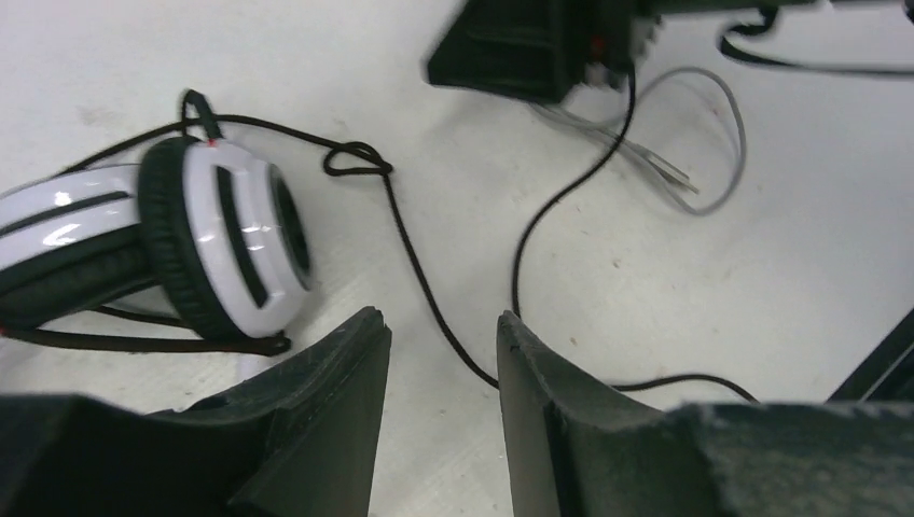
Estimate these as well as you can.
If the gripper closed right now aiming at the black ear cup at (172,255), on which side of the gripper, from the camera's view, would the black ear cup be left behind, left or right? Left
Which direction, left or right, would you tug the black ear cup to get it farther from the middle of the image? Left
